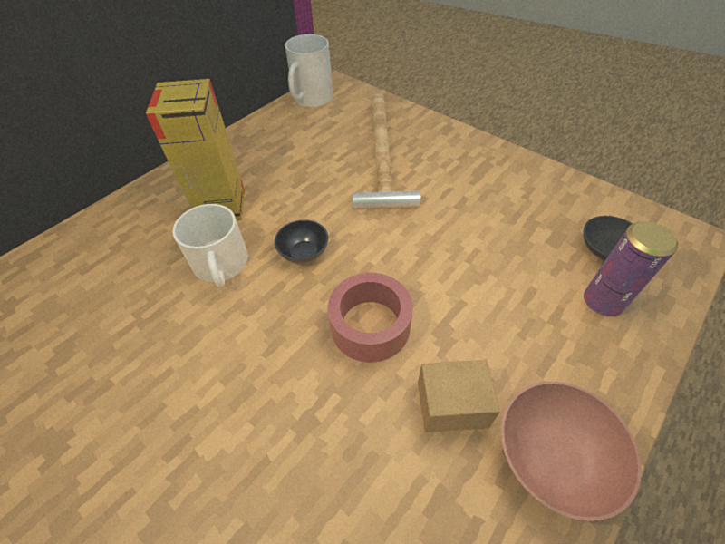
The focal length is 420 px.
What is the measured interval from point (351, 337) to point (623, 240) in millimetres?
336

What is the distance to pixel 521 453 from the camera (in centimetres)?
45.1

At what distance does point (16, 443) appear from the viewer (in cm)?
47.5

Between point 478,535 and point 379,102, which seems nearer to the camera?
point 478,535

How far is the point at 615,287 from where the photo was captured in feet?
1.685

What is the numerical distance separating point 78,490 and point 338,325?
1.069ft

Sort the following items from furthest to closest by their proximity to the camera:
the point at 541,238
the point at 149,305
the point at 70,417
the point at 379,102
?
the point at 379,102
the point at 541,238
the point at 149,305
the point at 70,417

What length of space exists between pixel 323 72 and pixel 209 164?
38.4 cm

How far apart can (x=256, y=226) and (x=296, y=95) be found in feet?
1.101

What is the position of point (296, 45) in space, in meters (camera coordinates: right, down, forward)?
(-0.136, -0.469, 0.865)

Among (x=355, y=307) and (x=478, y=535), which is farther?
(x=355, y=307)

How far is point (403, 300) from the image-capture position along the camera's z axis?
0.525m

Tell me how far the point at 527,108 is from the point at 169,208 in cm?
243.6

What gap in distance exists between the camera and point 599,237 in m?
0.642

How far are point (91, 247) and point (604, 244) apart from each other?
2.607 ft

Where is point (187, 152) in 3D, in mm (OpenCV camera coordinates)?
(-242, -165, 576)

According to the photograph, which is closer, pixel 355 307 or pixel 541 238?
pixel 355 307

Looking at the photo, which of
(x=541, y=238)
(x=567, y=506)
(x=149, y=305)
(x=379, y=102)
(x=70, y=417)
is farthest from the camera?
(x=379, y=102)

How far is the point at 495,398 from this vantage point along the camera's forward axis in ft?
1.443

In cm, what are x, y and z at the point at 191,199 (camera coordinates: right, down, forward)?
(-26.2, -11.2, 64.0)

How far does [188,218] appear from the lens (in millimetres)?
598

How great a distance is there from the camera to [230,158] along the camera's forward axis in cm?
65.0

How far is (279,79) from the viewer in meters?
1.037
